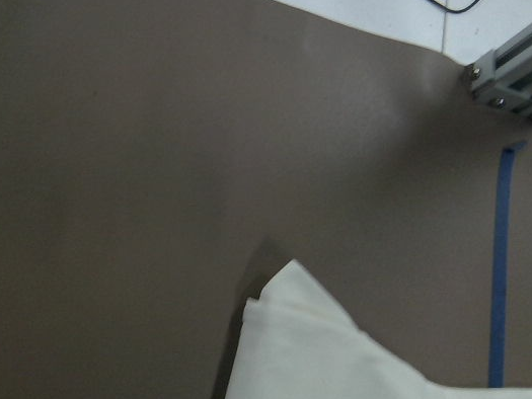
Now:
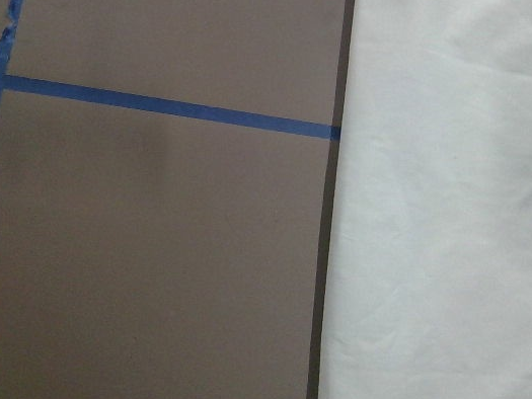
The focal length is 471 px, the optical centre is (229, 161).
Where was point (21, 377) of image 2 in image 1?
out of view
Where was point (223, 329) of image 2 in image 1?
out of view
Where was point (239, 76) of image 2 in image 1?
out of view
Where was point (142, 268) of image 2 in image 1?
out of view
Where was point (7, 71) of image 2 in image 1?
out of view
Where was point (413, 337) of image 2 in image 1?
out of view
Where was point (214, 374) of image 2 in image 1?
out of view
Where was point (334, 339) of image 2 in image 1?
out of view
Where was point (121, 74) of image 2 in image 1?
out of view
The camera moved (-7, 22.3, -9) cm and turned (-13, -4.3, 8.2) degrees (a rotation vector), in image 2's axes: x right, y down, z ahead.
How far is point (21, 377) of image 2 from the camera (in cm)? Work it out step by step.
Match in image 1: out of view, so can't triangulate
Estimated depth ≈ 29.4 cm
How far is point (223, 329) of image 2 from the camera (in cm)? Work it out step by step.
Match in image 1: out of view, so can't triangulate
Estimated depth ≈ 30.9 cm
